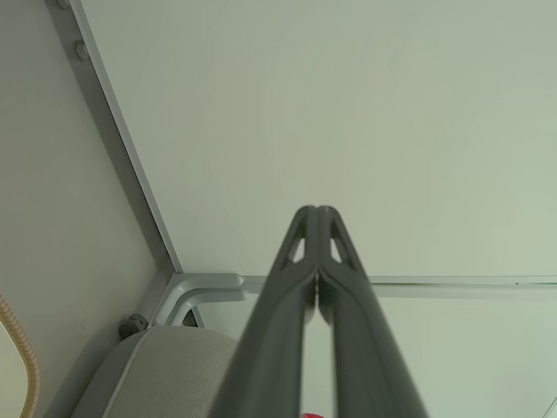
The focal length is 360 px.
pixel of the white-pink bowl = not in frame
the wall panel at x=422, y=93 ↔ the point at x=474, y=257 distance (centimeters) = 39
